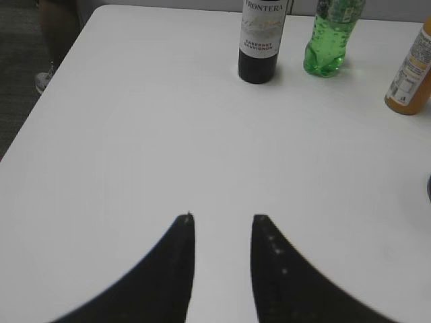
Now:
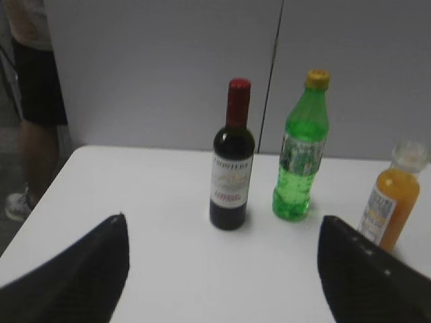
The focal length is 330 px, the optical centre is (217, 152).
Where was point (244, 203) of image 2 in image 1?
[275, 55]
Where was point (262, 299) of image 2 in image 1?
[288, 142]
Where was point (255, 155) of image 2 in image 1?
[287, 15]
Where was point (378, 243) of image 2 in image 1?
[413, 93]
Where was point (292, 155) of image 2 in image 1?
[332, 0]
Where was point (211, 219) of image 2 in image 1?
[239, 71]
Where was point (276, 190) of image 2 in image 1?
[309, 45]
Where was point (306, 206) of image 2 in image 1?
[340, 62]
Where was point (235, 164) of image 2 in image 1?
[268, 6]
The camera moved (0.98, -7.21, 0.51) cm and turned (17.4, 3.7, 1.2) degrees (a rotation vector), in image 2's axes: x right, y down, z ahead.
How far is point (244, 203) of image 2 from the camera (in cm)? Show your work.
Match in image 1: (275, 55)
Lens distortion: small
With the camera's turn undone = (275, 55) rotated by (-17.4, -3.7, -1.2) degrees = (250, 157)
Shift in y = 157 - 203 = -46 px
Pixels from centre = 157 - 152 = 5 px
Depth = (focal length × move down - pixels from centre × move ahead) / shift = (330 × (-7.21) - 5 × 0.51) / (-46) = (-2379.3 - 2.55) / (-46) = -2381.85 / (-46) = 51.8 cm
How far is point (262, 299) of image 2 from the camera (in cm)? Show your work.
Match in image 1: (288, 142)
Lens distortion: small
With the camera's turn undone = (288, 142) rotated by (-17.4, -3.7, -1.2) degrees = (269, 243)
Shift in y = 243 - 299 = -56 px
Pixels from centre = 243 - 152 = 91 px
Depth = (focal length × move down - pixels from centre × move ahead) / shift = (330 × (-7.21) - 91 × 0.51) / (-56) = (-2379.3 - 46.41) / (-56) = -2425.71 / (-56) = 43.3 cm
